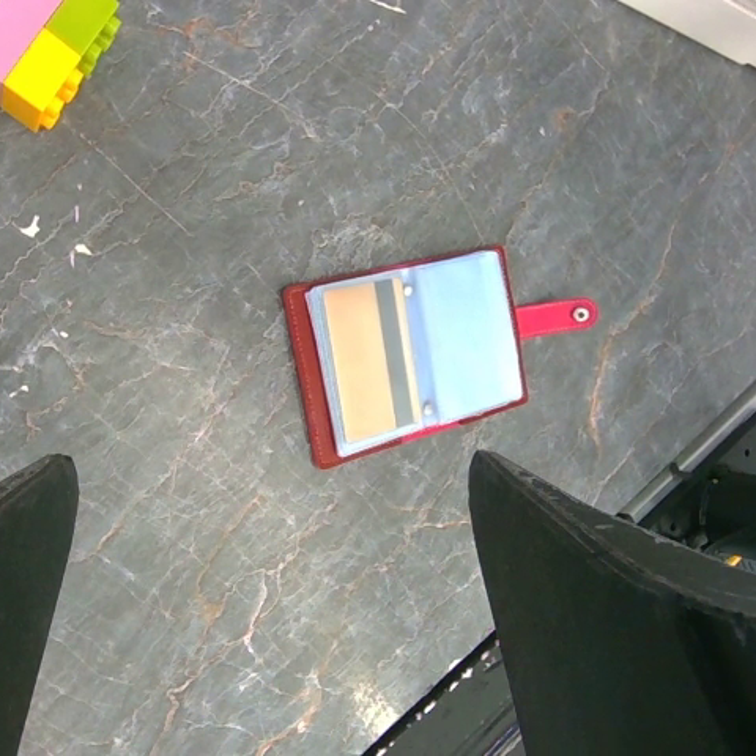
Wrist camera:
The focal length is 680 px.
Query: How far ahead along the tool axis is the tan credit card @ (367,306) from the TCP? (Unit: inches) Number only.
Result: 7.7
Query: What direction, left or right, puts the gripper in line with the tan credit card @ (367,306)?
Result: right
